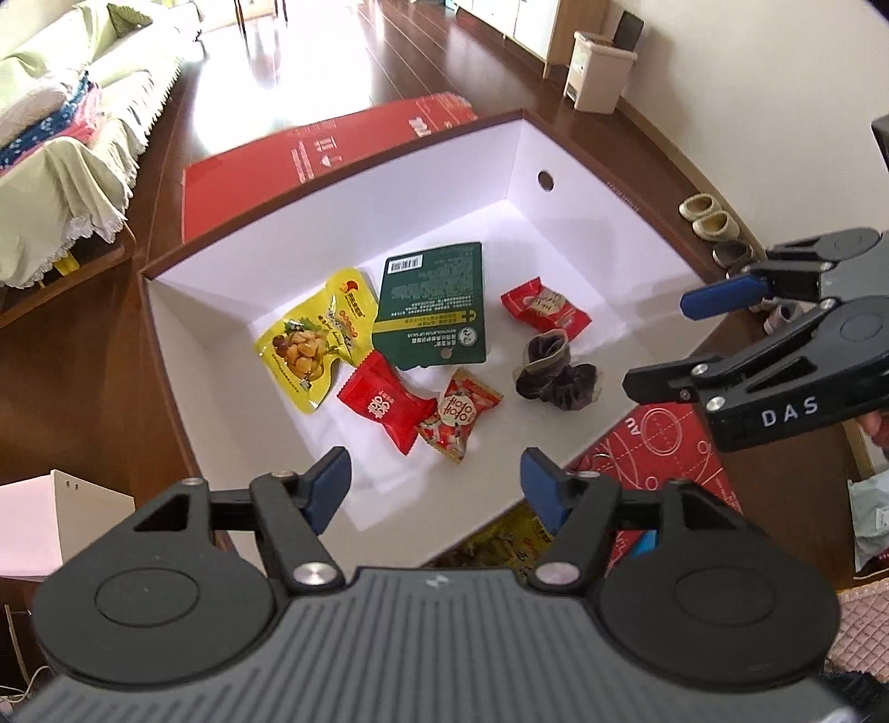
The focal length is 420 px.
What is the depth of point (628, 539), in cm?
26.4
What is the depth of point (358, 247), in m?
0.335
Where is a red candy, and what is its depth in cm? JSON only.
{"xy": [371, 392], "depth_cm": 29.1}
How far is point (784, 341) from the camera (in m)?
0.114
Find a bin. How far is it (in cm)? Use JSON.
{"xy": [600, 69], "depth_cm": 145.9}
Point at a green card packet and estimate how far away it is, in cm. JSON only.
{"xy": [430, 317], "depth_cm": 31.2}
